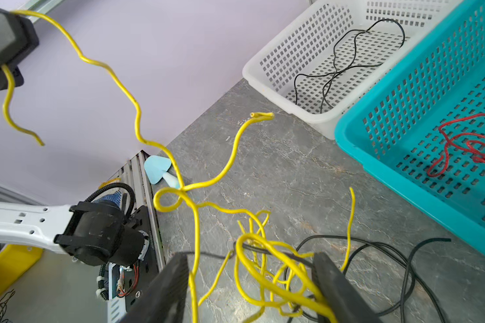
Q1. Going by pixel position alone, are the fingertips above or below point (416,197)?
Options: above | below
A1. below

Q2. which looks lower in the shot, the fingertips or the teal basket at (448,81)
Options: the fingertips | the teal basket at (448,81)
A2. the fingertips

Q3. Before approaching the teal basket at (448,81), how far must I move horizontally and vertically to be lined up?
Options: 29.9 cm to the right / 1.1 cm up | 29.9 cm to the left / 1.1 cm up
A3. 29.9 cm to the right / 1.1 cm up

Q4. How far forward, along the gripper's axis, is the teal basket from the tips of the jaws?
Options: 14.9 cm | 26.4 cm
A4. 26.4 cm

